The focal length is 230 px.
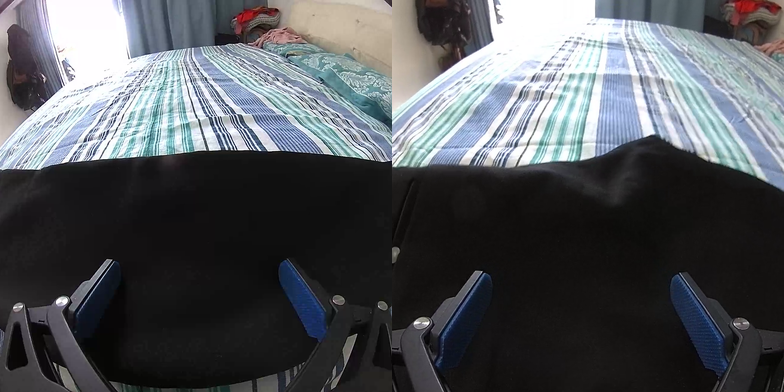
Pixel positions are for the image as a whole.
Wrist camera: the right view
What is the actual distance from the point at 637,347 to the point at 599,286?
41 mm

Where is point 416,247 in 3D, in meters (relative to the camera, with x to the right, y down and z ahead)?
(-0.109, 0.032, 0.118)

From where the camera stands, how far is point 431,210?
0.13 metres

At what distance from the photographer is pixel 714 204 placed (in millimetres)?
156

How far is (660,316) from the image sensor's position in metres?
0.11

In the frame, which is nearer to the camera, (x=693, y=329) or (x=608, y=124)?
(x=693, y=329)

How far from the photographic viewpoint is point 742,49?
93.9 centimetres

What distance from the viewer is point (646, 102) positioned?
1.048ft

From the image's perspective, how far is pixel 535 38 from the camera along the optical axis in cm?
70.8

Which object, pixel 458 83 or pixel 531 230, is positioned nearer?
pixel 531 230

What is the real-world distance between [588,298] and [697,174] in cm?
12.0

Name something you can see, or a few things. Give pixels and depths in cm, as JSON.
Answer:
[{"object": "small pale button", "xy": [393, 253], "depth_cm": 11.2}, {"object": "striped bed", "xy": [582, 90], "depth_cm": 34.7}]

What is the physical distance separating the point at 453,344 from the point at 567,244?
87mm

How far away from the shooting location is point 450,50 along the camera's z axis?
5.382ft

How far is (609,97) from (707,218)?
9.71 inches

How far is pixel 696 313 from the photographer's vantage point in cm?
7.9

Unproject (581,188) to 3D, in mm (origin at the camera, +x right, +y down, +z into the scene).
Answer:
(-4, -5, 154)

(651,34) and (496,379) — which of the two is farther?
(651,34)
